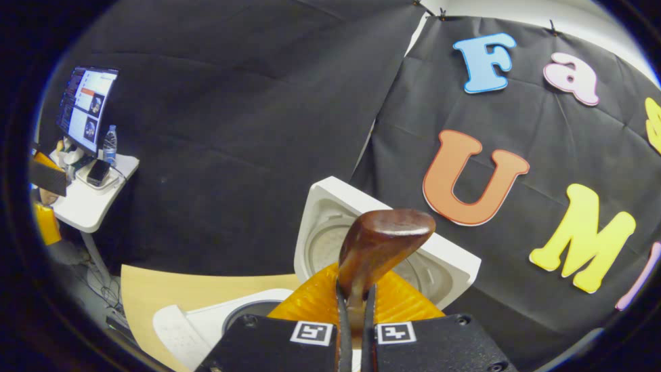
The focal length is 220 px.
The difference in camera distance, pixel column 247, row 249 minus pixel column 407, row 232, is 100.6 centimetres.
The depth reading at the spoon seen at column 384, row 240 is 7.6 centimetres.
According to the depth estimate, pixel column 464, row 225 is 59.3 centimetres from the camera.
